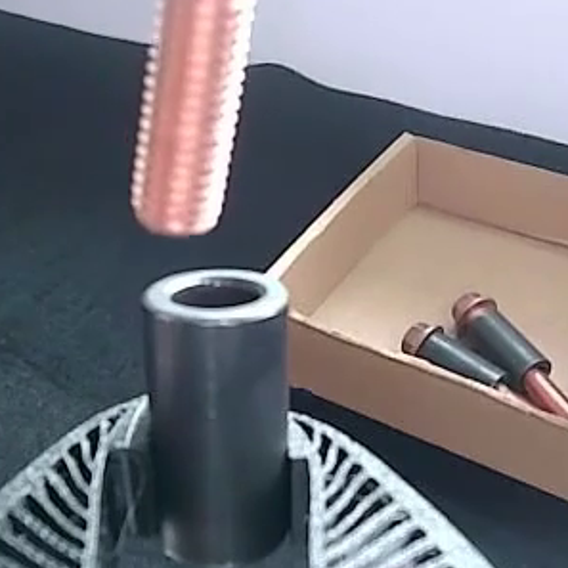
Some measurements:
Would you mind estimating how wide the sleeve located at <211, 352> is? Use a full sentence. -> Measured across, the sleeve located at <211, 352> comes to 1.9 centimeters.
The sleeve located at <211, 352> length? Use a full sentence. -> From one end to the other, the sleeve located at <211, 352> is roughly 4.2 centimeters.
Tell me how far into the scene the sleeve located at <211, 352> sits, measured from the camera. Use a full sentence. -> Looking through the camera, the sleeve located at <211, 352> is about 11.2 centimeters away.
